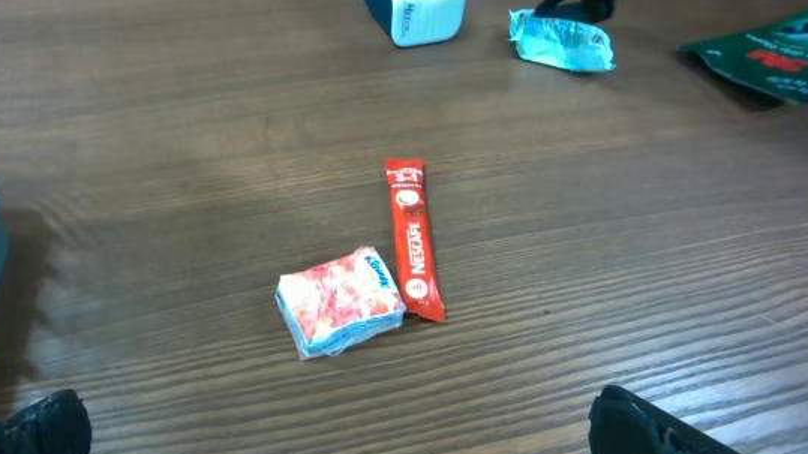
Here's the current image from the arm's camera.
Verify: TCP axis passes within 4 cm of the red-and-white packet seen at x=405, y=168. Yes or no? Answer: No
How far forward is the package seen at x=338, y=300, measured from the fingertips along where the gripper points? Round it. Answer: Around 19 cm
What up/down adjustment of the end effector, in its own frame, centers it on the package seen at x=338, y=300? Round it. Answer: Down by 9 cm
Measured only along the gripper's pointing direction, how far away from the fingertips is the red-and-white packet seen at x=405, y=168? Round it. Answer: Around 32 cm
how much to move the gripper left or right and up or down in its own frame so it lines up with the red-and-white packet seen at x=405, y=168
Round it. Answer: Right by 5 cm and down by 5 cm
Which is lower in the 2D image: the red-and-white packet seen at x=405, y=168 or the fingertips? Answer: The fingertips
